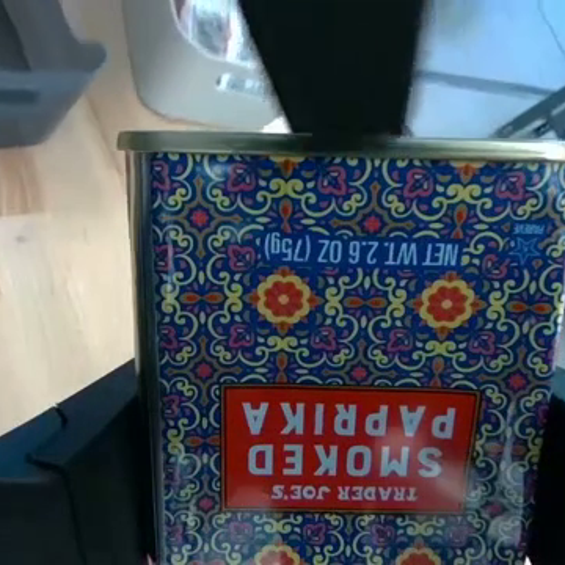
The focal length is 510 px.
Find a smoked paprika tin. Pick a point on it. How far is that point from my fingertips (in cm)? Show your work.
Where the fingertips would meet: pixel (333, 366), depth: about 10.9 cm
Smoked paprika tin: pixel (352, 264), depth: about 6.4 cm
Ahead = object depth - fingertip depth = 6.4 - 10.9 = -4.5 cm
Right of the fingertips: about -0.2 cm
Down from the fingertips: about -2.0 cm
Distance = sqrt(ahead^2 + right^2 + down^2) = sqrt((-4.5)^2 + (-0.2)^2 + (-2.0)^2) = 4.9 cm
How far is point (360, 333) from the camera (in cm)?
6.7
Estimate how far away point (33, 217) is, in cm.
31.5
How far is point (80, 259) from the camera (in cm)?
32.2
